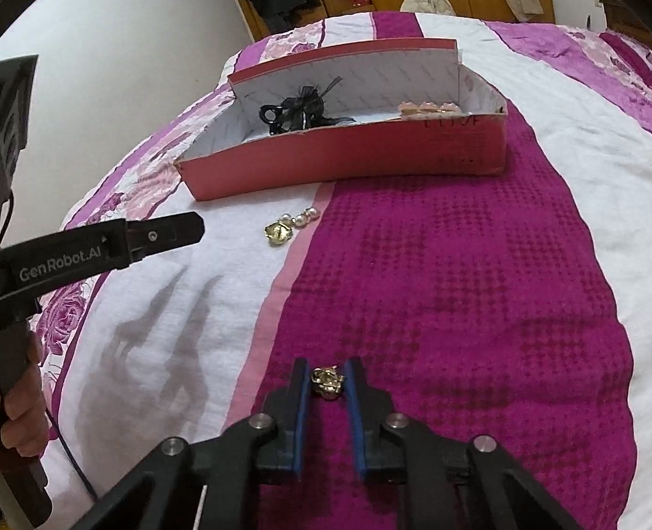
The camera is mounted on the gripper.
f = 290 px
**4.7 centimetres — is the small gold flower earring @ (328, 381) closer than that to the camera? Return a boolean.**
False

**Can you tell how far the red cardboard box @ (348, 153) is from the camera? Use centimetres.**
Depth: 19.3 centimetres.

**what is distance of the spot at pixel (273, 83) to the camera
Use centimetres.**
Around 29.8 centimetres.

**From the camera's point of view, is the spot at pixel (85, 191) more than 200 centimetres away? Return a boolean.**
False

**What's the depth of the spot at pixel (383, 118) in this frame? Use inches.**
10.9 inches.

